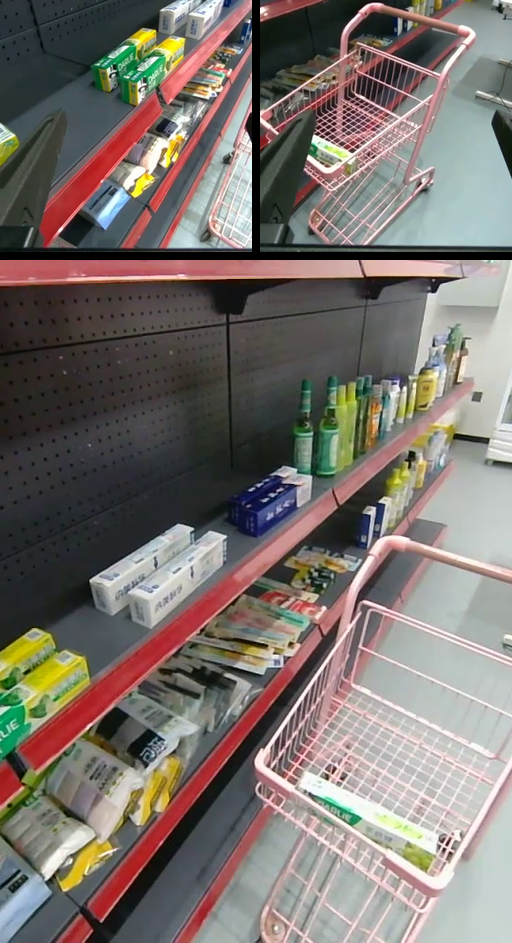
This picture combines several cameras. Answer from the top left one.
Input: Distance of the point at (107, 203) from camera < 48 inches?
(A) Yes
(B) No
Output: A
Input: Of the point at (71, 35) and the point at (187, 133), which sits deeper in the scene?
(A) the point at (71, 35)
(B) the point at (187, 133)
Output: B
Input: is the camera less than 10 inches away from the point at (134, 12)
(A) No
(B) Yes
Output: A
Input: Which object has the greater depth, the point at (180, 209) or the point at (213, 128)?
(A) the point at (180, 209)
(B) the point at (213, 128)
Output: B
Input: How far is the point at (104, 37) from me, looking through this camera?
(A) 23.5 inches
(B) 36.7 inches
Output: A
